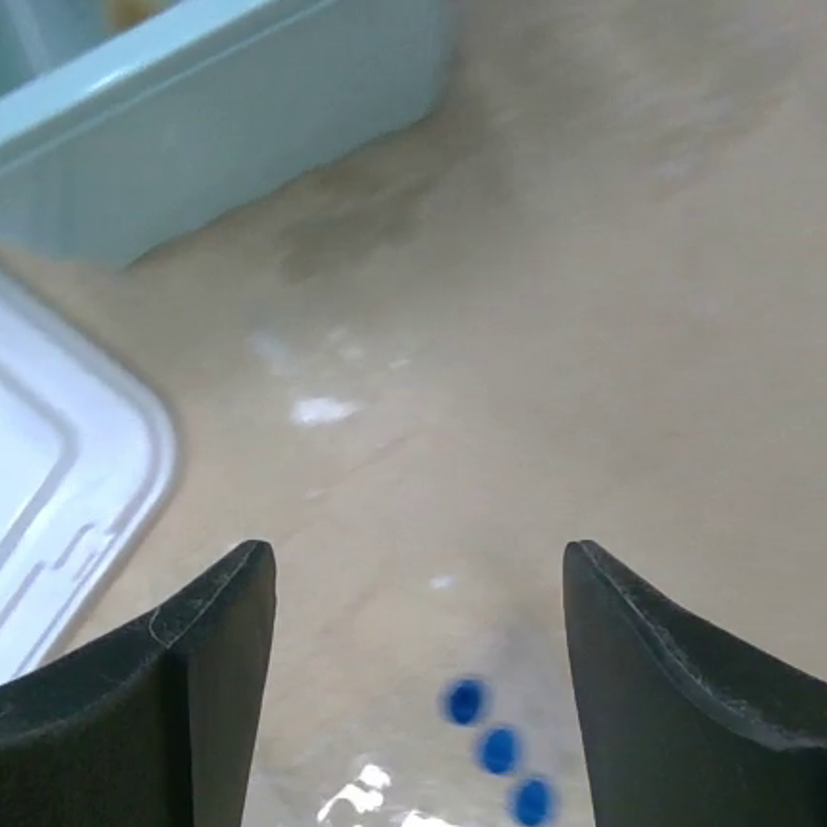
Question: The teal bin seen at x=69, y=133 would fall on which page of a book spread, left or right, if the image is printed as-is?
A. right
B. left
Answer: B.

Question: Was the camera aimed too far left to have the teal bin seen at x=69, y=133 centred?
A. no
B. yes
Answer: A.

